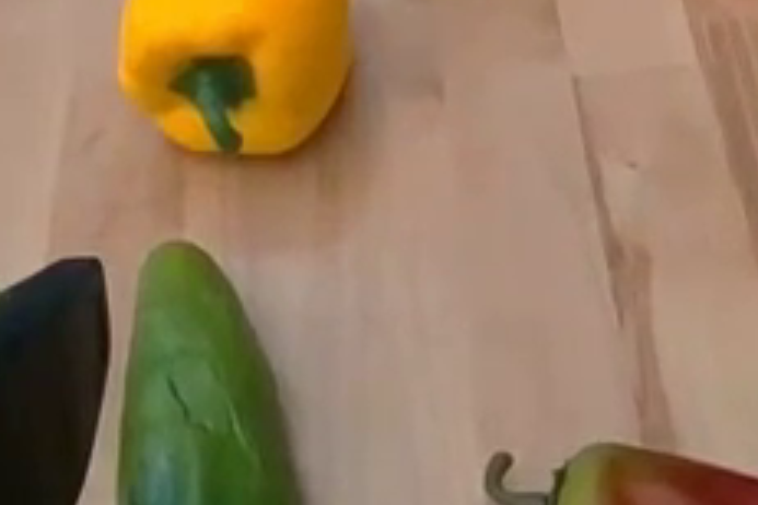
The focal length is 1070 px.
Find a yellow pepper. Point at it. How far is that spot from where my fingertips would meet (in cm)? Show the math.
Where the fingertips would meet: pixel (455, 328), depth: about 11.0 cm
Yellow pepper: pixel (241, 27), depth: about 33.0 cm
Ahead = object depth - fingertip depth = 33.0 - 11.0 = 22.0 cm
Right of the fingertips: about -4.6 cm
Down from the fingertips: about -5.5 cm
Total distance = sqrt(ahead^2 + right^2 + down^2) = sqrt(22.0^2 + (-4.6)^2 + (-5.5)^2) = 23.1 cm
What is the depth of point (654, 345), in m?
0.322
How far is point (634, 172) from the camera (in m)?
0.361
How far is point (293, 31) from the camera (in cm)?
33.7
